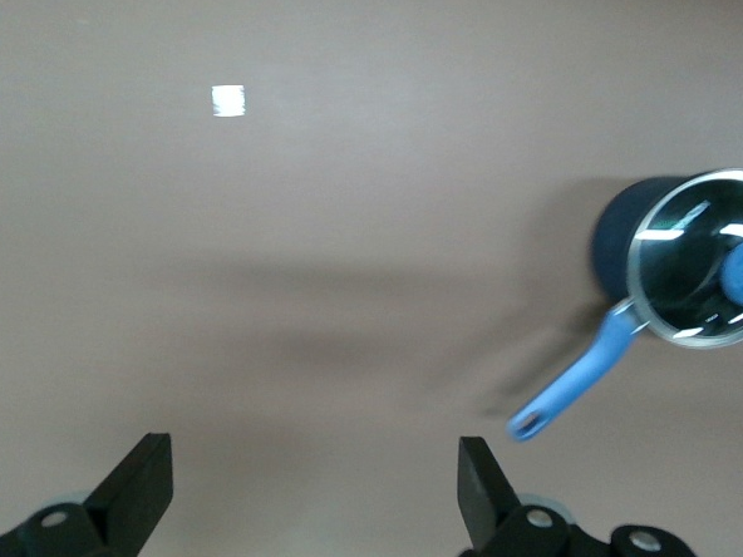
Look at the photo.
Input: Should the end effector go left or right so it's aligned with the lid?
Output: Right, judging by the image.
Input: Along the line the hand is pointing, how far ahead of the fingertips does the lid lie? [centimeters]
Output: Looks like 29.3 cm.
